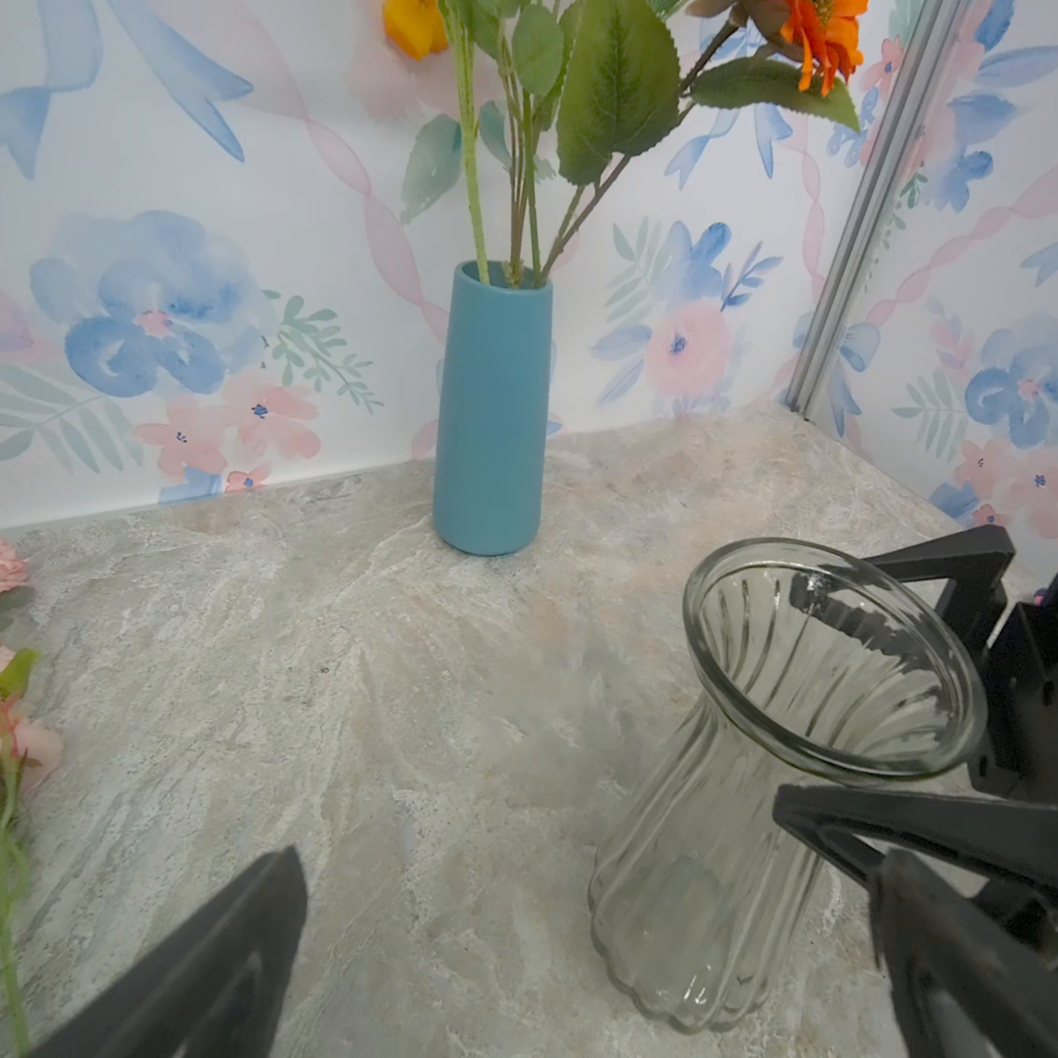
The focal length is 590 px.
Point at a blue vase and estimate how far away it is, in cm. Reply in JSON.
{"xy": [490, 443], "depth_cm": 46.8}
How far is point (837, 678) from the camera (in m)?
0.224
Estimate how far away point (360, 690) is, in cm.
40.8
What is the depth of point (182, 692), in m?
0.389
